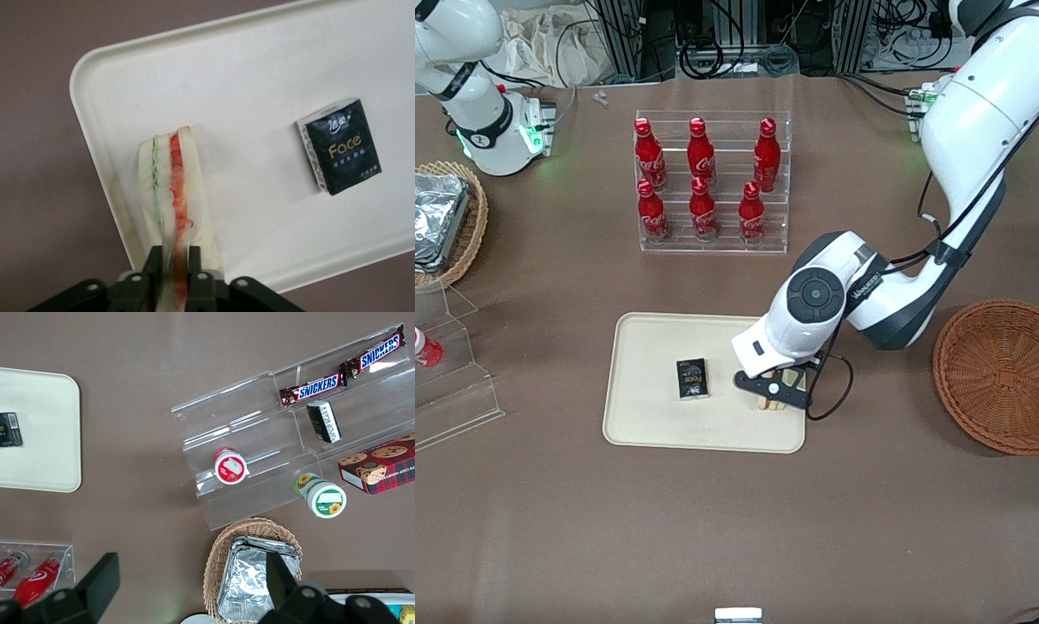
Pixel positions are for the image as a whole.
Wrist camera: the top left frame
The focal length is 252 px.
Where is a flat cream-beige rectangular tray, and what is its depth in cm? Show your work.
Position in the image: (259, 85)
Edge pixels: (235, 16), (299, 287)
Size in pixels = √((299 - 235)² + (287 - 16)²) = 278 px
True size ≈ 27.5 cm
Distance = focal length × true size / size in pixels = 252 × 27.5 / 278 = 24.9 cm
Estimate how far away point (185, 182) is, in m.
0.176
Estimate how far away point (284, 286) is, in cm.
26.8
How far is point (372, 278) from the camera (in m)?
0.284
